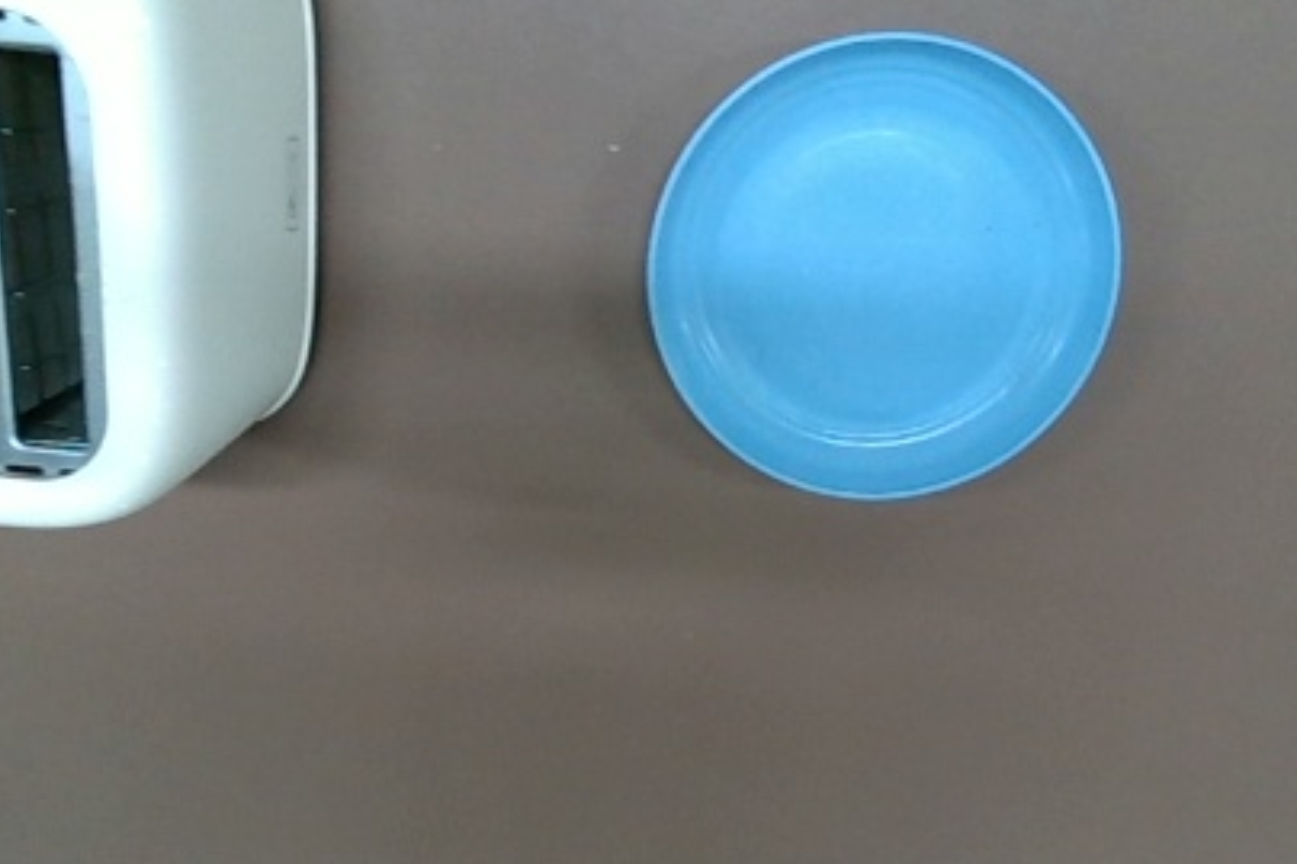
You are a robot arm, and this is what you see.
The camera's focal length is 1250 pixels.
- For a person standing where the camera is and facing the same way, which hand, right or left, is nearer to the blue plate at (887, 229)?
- right
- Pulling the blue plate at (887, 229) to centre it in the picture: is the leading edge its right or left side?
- left
